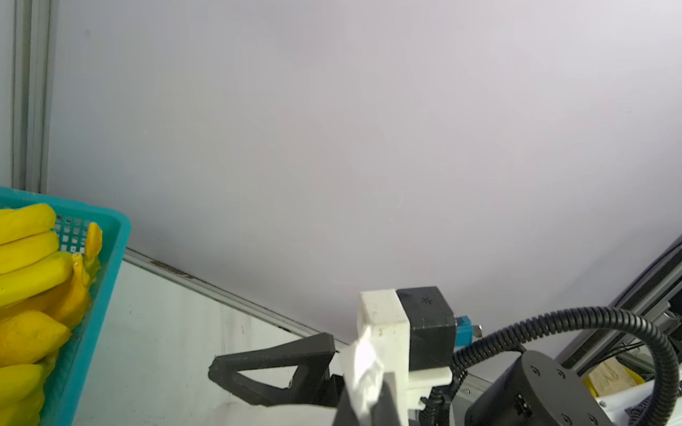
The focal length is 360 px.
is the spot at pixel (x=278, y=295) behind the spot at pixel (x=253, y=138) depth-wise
yep

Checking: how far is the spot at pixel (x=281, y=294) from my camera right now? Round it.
Roughly 0.70 meters from the viewpoint.

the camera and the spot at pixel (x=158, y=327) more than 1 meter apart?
nope

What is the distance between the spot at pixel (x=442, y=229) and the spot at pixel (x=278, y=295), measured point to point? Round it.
Straight line: 0.33 meters.

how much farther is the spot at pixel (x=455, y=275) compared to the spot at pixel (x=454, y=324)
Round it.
Around 0.46 meters deeper.

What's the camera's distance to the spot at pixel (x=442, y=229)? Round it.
Roughly 0.59 meters.

